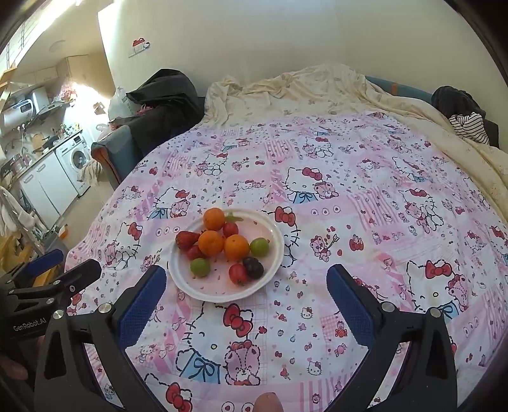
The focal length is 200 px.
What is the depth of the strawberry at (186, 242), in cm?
35.0
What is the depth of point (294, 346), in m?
0.19
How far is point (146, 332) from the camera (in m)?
0.23
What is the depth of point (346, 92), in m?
1.03
